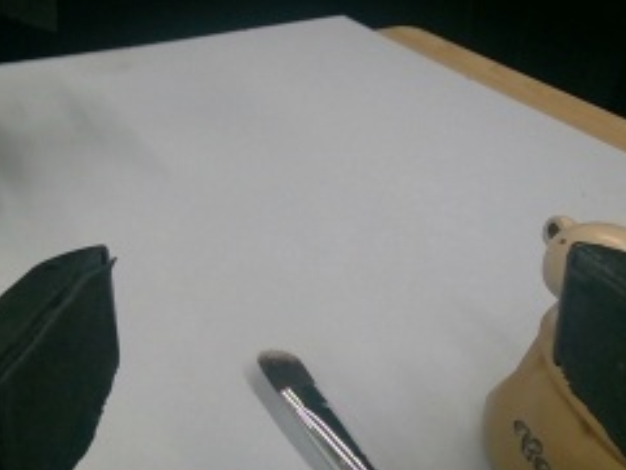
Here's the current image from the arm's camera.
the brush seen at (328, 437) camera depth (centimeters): 20.6
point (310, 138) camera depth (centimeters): 40.8
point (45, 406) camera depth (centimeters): 6.8
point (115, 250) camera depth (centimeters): 29.2
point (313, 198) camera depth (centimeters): 34.6
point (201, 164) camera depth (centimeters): 36.8
